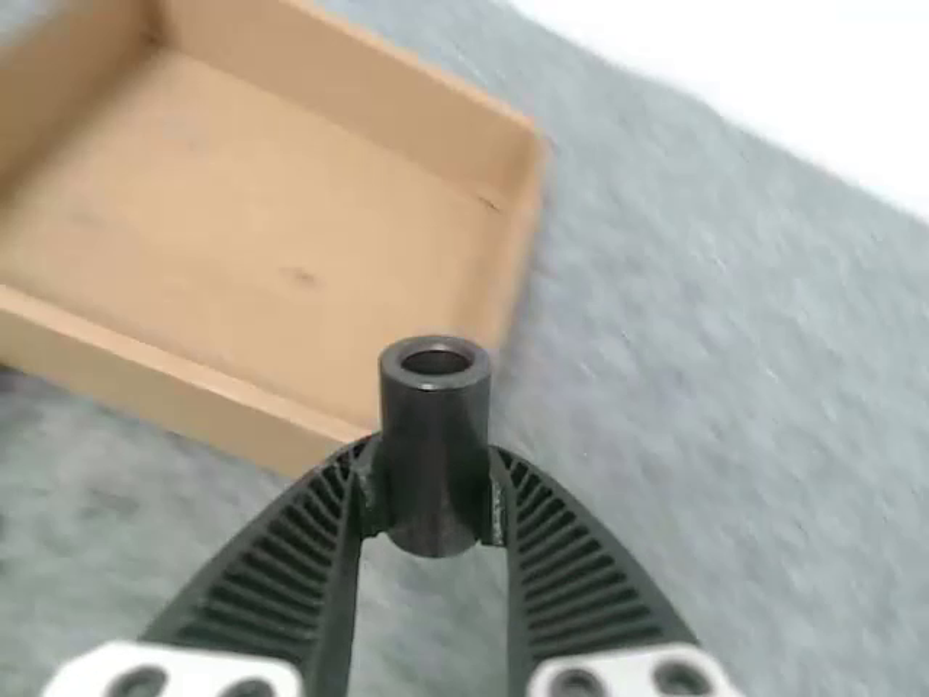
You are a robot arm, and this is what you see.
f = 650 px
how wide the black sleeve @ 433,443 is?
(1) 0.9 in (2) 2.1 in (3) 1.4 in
1
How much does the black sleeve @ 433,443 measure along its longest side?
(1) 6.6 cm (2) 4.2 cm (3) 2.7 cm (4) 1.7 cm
2
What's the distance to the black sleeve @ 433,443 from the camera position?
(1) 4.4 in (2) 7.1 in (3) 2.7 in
1
